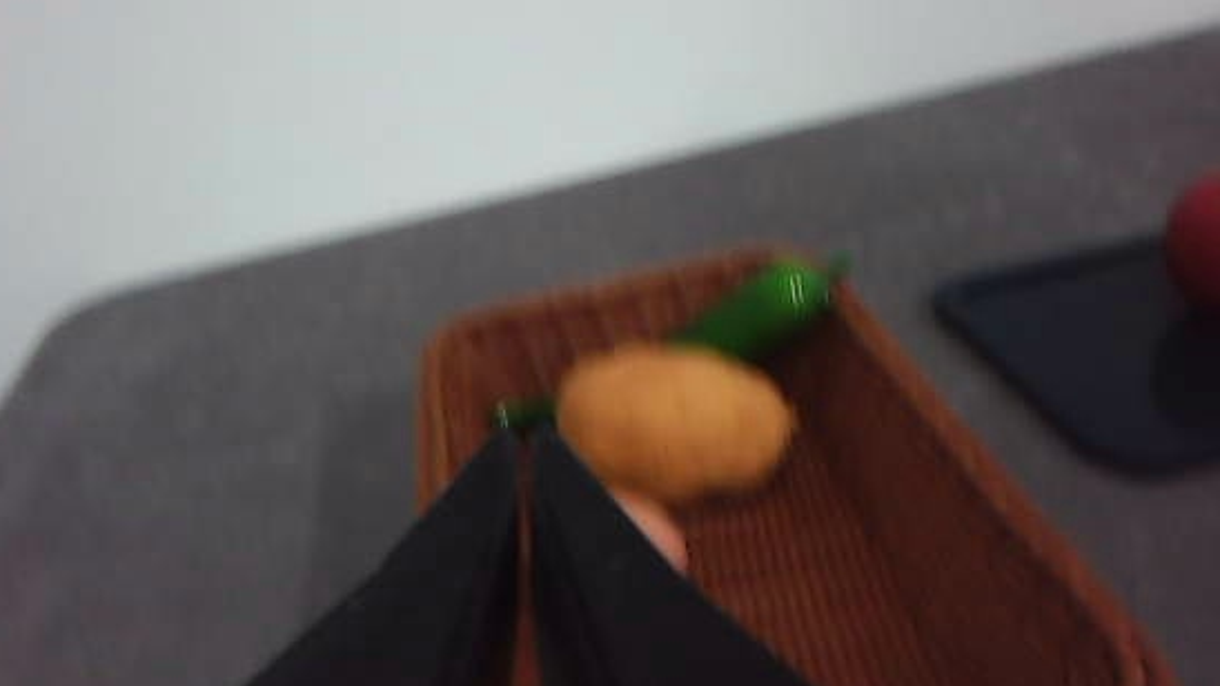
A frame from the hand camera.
Which of the image's two halves, right or left, should you print if you want the part of the wicker basket at (891, 564) in the print? -> right
If the wicker basket at (891, 564) were pushed sideways toward the image's middle, would it go right or left? -> left
